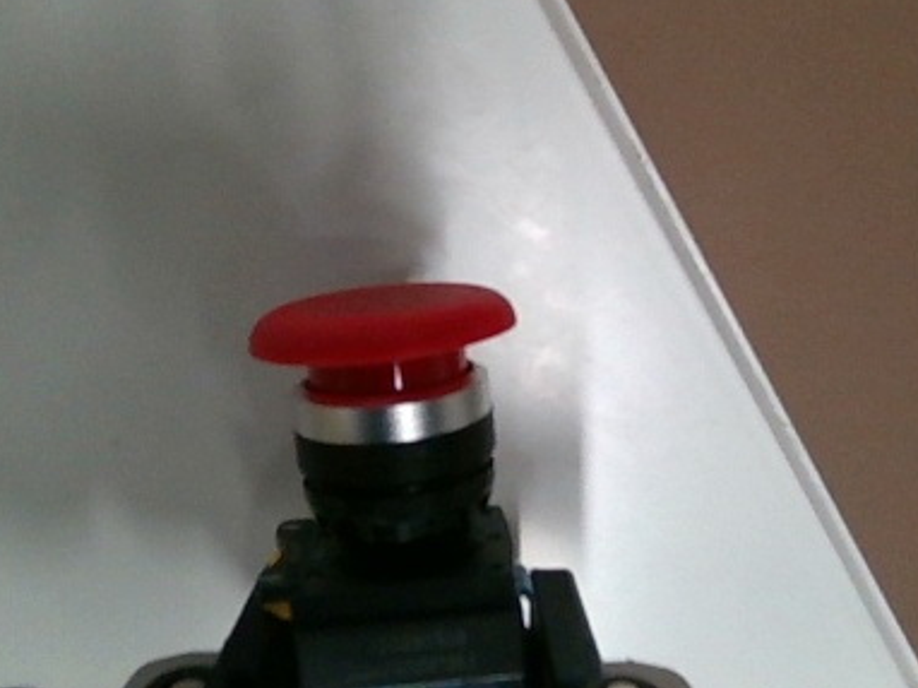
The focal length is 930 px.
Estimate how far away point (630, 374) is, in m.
0.178
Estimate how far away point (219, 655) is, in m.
0.128
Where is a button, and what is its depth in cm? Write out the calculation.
Pixel: (380, 328)
Endpoints: (253, 355), (488, 337)
Size in pixels = √((488 - 253)² + (355 - 337)²) = 236 px
Actual size ≈ 3.3 cm
Depth = focal length · actual size / size in pixels = 930 · 3.3 / 236 = 13.0 cm
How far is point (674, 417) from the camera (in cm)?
18.0
